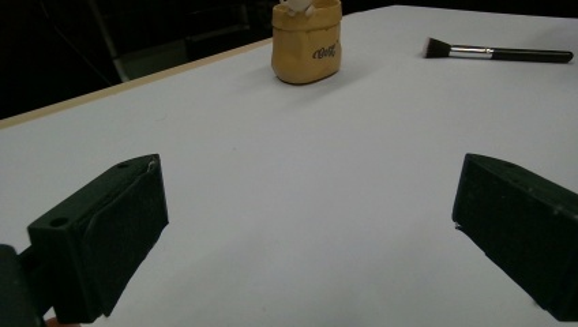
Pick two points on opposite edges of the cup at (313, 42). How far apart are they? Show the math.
True span ≈ 7.6 cm
Edge pixels: (273, 42), (340, 42)
Span in pixels = 340 - 273 = 67 px
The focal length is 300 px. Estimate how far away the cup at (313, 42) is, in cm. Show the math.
Depth = focal length * true span / span in pixels = 300 * 7.6 / 67 = 34.0 cm
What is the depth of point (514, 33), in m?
0.427
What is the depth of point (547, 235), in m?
0.066
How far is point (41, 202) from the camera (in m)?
0.218
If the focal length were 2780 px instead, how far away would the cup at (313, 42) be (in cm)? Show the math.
Depth = focal length * true span / span in pixels = 2780 * 7.6 / 67 = 315.3 cm
